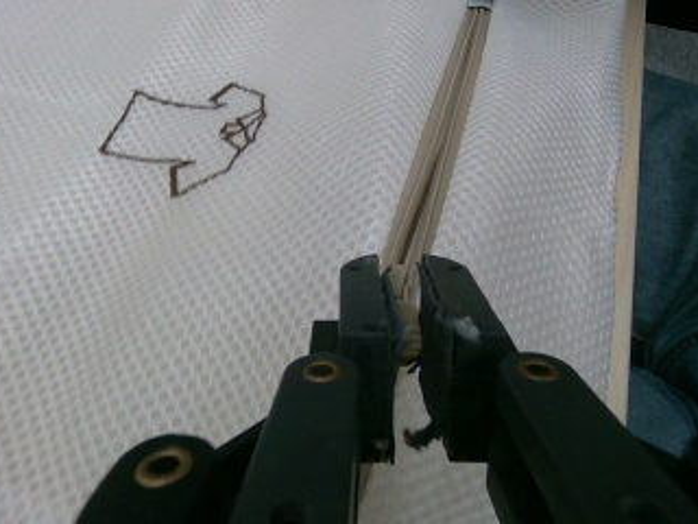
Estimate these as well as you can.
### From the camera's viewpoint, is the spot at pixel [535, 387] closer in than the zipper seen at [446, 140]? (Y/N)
Y

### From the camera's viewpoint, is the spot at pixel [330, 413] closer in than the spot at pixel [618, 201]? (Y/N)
Y

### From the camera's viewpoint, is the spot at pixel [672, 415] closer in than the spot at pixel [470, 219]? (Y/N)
N

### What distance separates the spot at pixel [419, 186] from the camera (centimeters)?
17.7cm

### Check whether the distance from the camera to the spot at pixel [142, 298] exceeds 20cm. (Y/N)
N

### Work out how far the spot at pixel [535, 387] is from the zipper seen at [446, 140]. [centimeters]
14.0cm

